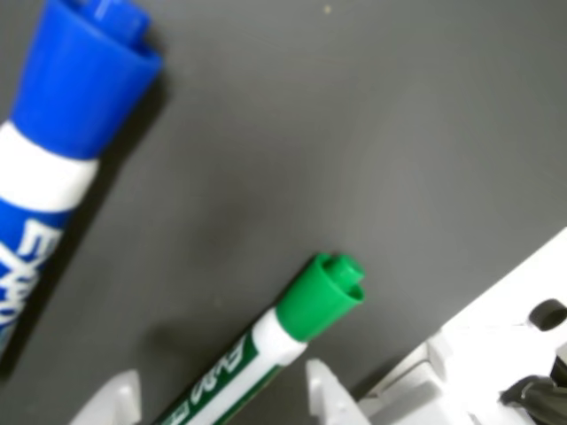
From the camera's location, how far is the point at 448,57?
78mm

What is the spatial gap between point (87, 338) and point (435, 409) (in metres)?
0.138

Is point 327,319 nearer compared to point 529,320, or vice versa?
point 327,319

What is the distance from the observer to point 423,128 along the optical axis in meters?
0.087

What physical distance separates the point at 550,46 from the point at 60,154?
0.405ft

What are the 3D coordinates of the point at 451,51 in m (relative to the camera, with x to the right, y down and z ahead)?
(0.043, -0.042, 0.078)

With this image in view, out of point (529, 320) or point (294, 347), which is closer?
point (294, 347)

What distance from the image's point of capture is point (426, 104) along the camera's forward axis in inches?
3.30

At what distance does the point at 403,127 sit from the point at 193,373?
0.391 feet

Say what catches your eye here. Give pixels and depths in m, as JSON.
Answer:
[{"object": "green marker", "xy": [292, 322], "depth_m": 0.099}]

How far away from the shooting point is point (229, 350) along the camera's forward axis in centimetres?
11.6

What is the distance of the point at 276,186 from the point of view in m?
0.090

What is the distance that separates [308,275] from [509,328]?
0.347 ft

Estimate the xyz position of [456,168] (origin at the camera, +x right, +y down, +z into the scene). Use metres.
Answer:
(0.054, -0.015, 0.095)

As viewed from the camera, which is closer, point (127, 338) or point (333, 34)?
point (333, 34)

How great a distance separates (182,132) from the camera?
7.8 cm

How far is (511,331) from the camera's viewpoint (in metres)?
0.135

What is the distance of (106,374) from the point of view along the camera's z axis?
118mm
